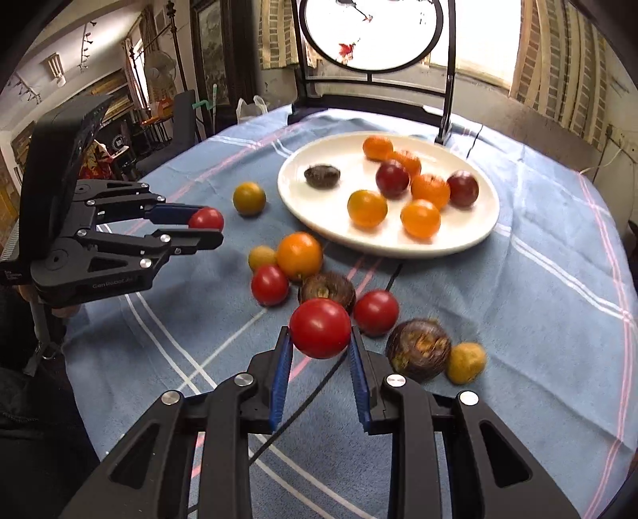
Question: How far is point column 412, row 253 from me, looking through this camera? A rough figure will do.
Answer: 18 cm

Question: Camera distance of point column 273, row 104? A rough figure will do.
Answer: 137 cm

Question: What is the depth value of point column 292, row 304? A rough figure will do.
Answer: 19 cm

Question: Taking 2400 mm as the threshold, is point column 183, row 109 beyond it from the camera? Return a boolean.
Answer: false

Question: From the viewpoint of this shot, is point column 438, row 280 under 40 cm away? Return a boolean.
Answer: true

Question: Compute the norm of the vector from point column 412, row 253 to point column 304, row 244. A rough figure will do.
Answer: 8 cm

